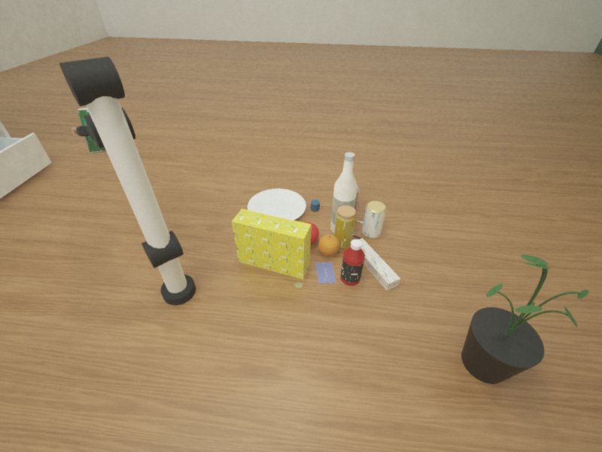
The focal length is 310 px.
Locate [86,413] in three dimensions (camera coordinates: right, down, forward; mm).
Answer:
(-466, 407, 674)

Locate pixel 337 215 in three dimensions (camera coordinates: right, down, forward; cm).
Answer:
(11.8, -3.5, 100.2)

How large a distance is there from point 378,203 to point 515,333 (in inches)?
21.00

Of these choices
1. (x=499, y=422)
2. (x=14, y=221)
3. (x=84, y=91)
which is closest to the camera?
(x=84, y=91)

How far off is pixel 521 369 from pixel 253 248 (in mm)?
712

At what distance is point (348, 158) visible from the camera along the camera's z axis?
0.947m

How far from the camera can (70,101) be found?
2.126m

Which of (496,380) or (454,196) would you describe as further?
(454,196)

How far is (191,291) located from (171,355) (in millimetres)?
177

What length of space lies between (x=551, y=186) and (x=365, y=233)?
0.954 metres

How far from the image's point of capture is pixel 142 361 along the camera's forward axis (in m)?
0.761

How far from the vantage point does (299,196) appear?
1.267 m

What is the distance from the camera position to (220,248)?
1.060 m

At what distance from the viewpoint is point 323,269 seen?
995mm

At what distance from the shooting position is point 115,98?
57.9cm

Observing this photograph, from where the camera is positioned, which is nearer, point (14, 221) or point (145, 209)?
point (145, 209)

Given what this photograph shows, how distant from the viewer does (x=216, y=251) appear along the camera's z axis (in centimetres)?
105.2

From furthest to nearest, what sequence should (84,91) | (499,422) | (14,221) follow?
(14,221)
(499,422)
(84,91)

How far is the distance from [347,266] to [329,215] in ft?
1.143

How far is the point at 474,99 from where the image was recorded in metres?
2.257

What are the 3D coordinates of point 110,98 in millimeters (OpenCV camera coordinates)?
(-350, -235, 570)

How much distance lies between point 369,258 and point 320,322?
0.870 ft

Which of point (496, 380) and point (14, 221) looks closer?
point (496, 380)
